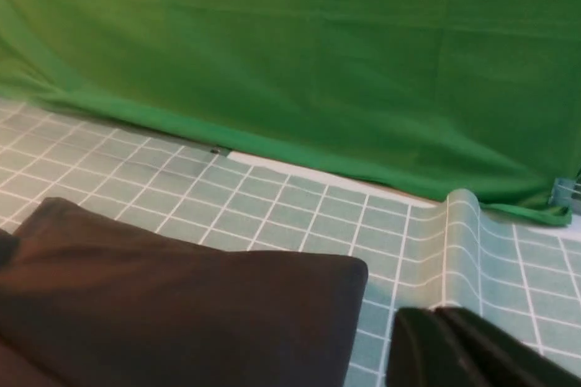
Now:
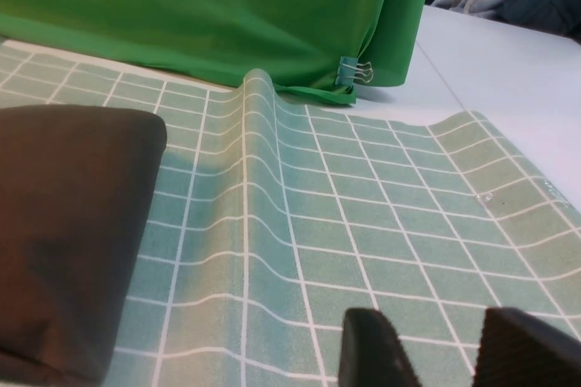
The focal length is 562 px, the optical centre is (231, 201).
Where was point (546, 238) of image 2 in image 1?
out of view
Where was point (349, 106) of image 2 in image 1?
[564, 226]
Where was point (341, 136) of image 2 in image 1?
[551, 268]
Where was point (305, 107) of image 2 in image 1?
[512, 228]
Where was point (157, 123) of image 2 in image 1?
[360, 268]
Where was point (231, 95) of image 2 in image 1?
[433, 212]
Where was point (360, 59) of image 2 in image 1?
[579, 180]
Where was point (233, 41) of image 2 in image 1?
[438, 157]
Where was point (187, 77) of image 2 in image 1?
[389, 189]
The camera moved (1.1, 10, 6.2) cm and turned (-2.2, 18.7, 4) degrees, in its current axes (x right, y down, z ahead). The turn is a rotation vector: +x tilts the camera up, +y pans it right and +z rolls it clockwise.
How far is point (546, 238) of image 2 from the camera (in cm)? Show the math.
In image 1: out of view, so can't triangulate
Depth by eye ≈ 47.5 cm
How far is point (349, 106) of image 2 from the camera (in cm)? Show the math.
In image 1: (564, 226)
Lens distortion: small
Corrected for the turn = (564, 226) rotated by (2.2, -18.7, -4) degrees = (350, 188)
Shift in y = 188 - 106 = 82 px
Pixels from centre = 188 - 201 = -13 px
Depth = (focal length · move down - pixels from centre · move ahead) / shift = (562 · 10 - (-13) · 6.2) / 82 = (5620 - (-80.6)) / 82 = 5700.6 / 82 = 69.5 cm
